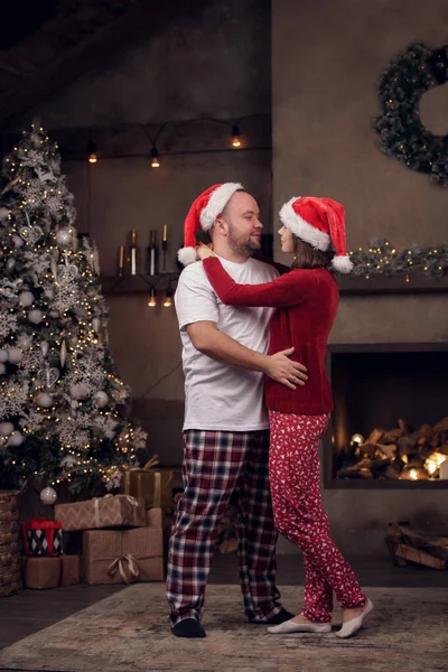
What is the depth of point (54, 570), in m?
4.812
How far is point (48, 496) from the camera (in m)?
5.215
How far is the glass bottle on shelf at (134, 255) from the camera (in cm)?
697.3
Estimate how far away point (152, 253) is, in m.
6.926
